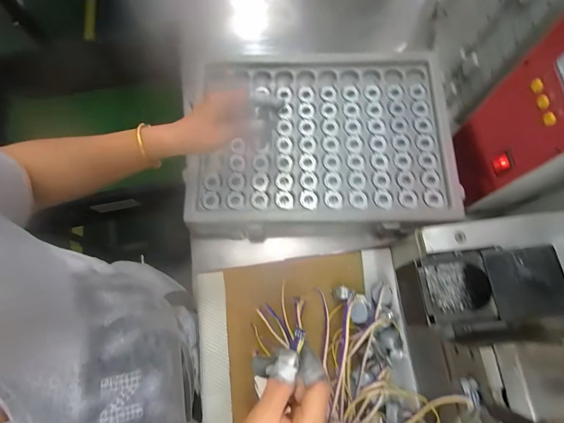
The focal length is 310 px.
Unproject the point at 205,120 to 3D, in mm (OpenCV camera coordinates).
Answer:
(-89, -106, 368)

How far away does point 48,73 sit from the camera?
3.018 ft

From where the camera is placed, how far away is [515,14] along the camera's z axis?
38.8 centimetres

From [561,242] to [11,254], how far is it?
0.475 metres

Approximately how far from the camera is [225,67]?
537 millimetres

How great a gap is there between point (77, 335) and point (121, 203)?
590 mm

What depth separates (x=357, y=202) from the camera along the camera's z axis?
458 mm

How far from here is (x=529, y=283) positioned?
0.811 ft

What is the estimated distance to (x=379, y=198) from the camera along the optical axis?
18.13 inches

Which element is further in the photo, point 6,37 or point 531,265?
point 6,37

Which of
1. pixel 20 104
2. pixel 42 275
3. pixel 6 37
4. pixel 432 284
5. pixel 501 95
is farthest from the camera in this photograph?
pixel 20 104

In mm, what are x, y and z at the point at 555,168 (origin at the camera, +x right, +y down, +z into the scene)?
(310, -49, 356)

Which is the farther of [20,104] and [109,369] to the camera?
[20,104]

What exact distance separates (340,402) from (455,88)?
524mm

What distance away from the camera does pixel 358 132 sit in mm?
492

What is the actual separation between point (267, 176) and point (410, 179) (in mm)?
212

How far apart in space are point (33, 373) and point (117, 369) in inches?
1.95

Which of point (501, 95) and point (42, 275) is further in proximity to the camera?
point (501, 95)

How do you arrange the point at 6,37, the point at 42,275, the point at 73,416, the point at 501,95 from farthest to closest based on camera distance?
the point at 6,37 > the point at 501,95 > the point at 42,275 > the point at 73,416

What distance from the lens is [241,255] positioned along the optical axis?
1.730ft

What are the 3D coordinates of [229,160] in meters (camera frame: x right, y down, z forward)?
(-0.079, -0.077, 0.473)

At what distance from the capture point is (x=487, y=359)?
0.240m

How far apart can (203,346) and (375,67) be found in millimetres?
505
